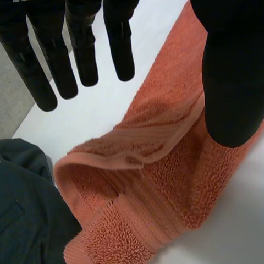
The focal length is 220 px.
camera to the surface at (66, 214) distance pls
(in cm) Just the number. 20.4
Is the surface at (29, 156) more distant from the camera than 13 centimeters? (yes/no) Yes
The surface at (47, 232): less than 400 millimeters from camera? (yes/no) Yes
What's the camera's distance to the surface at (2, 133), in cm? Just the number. 57.8
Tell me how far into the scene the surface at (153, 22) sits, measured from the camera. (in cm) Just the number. 36.8
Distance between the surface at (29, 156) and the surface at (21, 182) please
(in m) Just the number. 0.076
